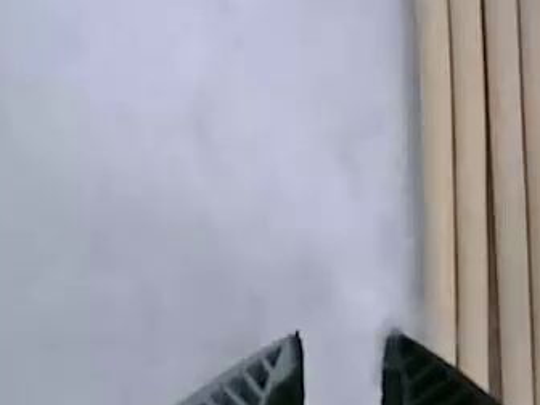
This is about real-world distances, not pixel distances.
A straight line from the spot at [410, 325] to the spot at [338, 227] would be 0.025 m long.
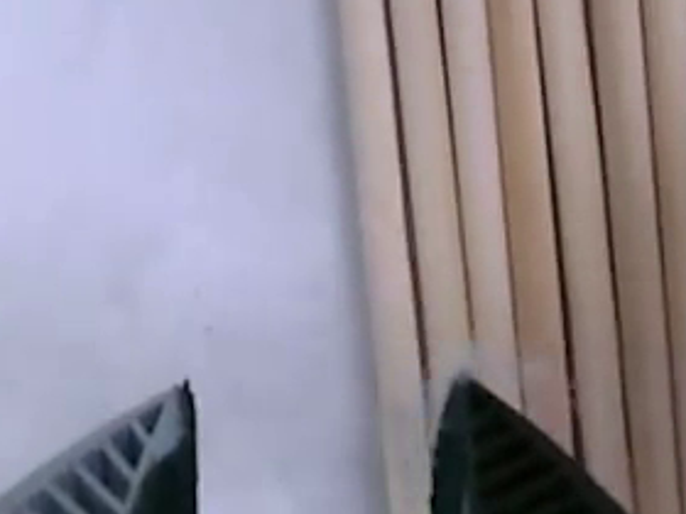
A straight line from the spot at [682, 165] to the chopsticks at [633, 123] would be 0.008 m long.
